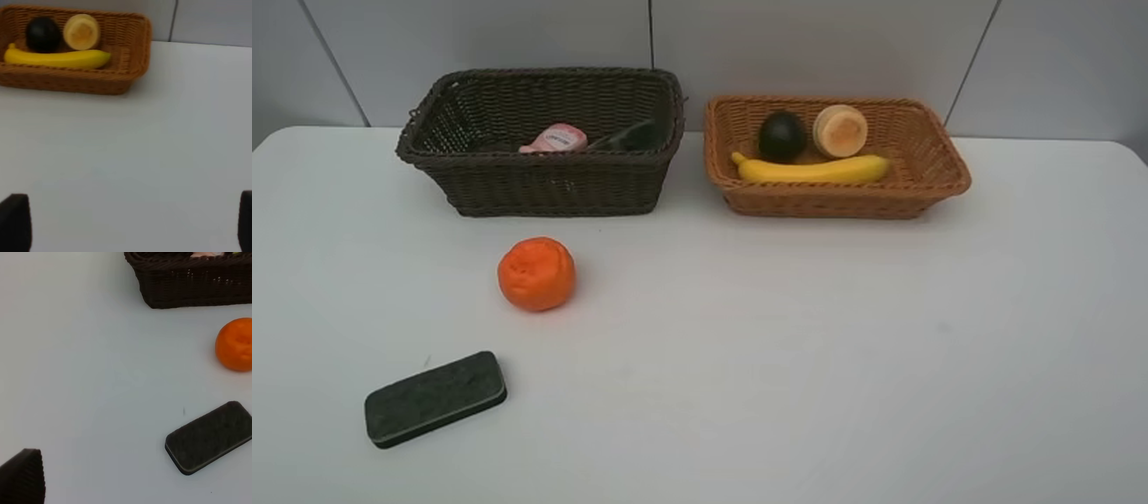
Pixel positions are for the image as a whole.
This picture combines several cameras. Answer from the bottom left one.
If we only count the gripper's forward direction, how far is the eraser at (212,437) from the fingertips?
Around 22.0 cm.

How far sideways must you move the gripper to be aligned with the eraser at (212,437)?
Right: 8.2 cm.

